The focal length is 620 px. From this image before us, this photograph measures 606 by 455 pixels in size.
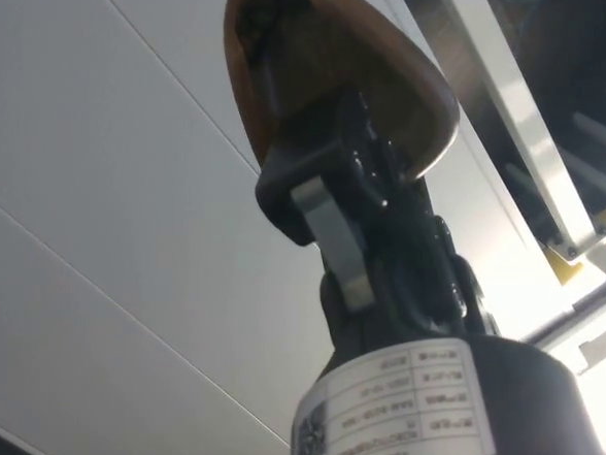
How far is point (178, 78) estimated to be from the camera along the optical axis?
1.15 metres

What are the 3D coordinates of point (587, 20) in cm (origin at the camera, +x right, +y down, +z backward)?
(106.9, -77.6, -239.1)

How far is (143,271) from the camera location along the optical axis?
4.238 feet

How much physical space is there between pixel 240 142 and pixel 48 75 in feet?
1.16

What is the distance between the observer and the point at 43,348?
131.0 centimetres

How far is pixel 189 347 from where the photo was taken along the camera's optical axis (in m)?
1.39

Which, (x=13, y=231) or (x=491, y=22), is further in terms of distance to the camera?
(x=491, y=22)

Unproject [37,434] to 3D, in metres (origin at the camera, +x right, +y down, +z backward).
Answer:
(-0.585, 0.457, -1.385)

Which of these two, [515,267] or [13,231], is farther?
[515,267]

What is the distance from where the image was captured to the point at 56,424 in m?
1.39

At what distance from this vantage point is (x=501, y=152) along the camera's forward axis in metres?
2.46

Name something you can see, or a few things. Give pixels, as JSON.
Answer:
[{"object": "cup", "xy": [330, 74]}]

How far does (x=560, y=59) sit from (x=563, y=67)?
0.04 metres

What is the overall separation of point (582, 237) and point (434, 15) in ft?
2.92

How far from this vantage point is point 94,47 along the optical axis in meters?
1.10

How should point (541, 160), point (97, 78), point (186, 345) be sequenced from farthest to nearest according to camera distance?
point (541, 160) → point (186, 345) → point (97, 78)

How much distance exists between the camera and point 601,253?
205.8cm

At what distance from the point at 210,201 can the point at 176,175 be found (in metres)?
0.09
